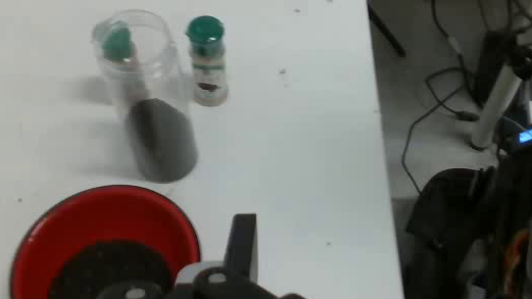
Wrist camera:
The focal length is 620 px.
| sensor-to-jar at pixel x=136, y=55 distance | 50 centimeters |
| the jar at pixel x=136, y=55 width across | 6 centimeters |
